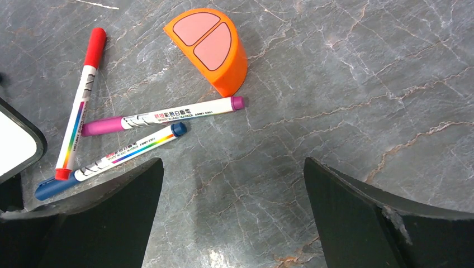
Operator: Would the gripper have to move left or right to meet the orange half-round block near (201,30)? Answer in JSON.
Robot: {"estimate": "left"}
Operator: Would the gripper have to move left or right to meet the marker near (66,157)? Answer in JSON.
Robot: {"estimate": "left"}
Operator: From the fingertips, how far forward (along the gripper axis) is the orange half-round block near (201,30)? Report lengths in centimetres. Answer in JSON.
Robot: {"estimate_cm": 7.8}
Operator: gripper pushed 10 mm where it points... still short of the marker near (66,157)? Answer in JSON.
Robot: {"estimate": true}
